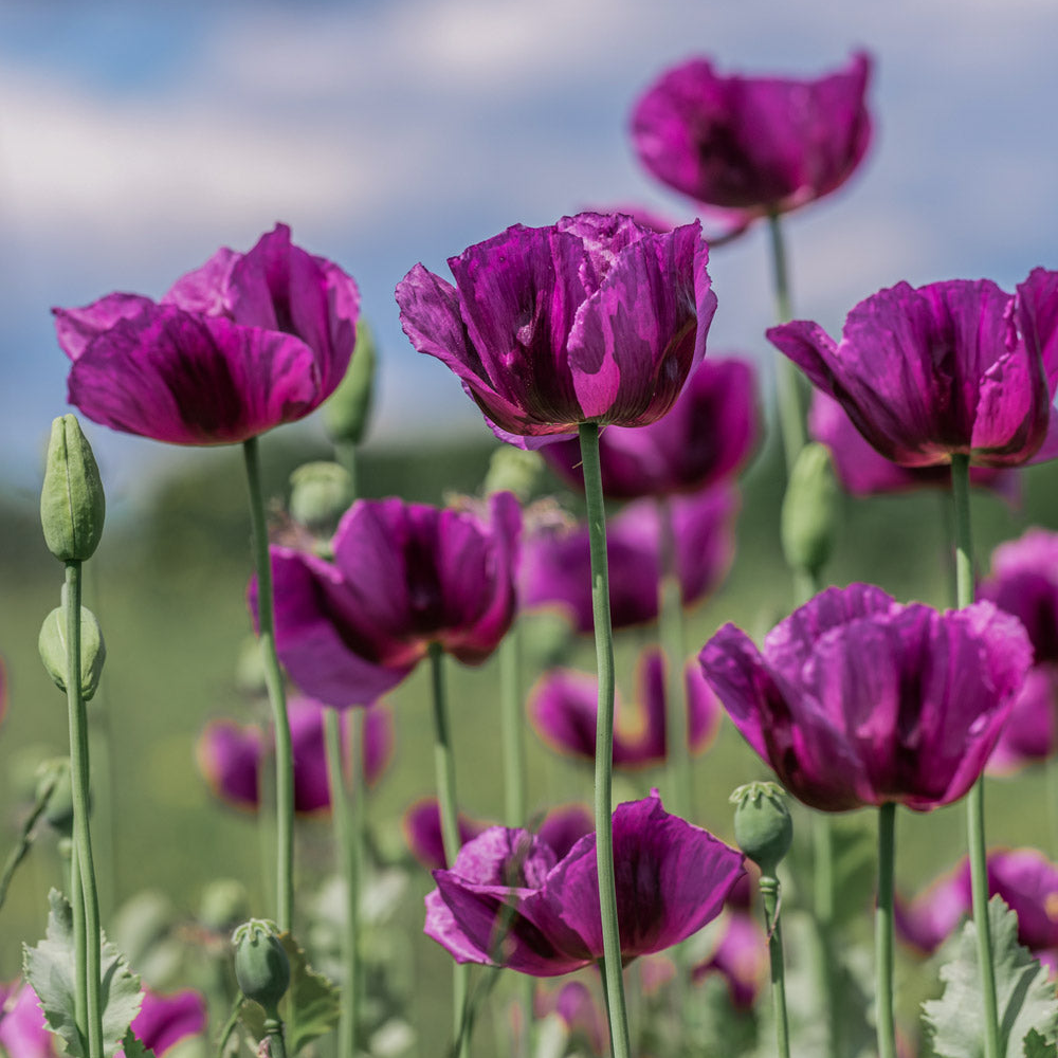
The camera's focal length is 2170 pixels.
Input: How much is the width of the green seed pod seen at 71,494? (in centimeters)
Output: 1.5 cm.
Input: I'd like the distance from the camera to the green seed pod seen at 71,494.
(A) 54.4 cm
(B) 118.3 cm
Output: A
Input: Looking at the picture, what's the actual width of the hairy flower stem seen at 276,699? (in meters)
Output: 0.003 m.
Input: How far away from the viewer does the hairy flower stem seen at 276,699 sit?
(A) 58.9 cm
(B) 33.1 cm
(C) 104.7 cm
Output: A
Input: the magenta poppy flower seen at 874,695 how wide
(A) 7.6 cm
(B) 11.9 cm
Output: A
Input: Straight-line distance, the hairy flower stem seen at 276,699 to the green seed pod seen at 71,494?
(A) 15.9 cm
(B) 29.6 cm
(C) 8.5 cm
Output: C
